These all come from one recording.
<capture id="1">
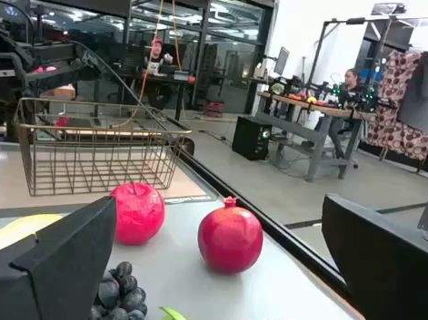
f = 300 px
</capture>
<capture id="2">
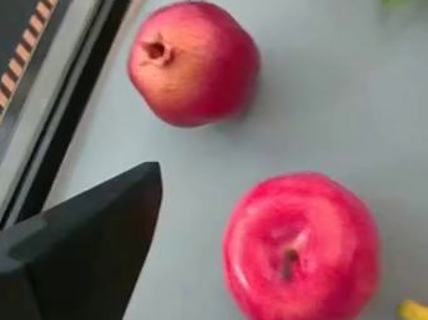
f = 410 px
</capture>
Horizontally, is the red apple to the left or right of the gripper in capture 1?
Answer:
left
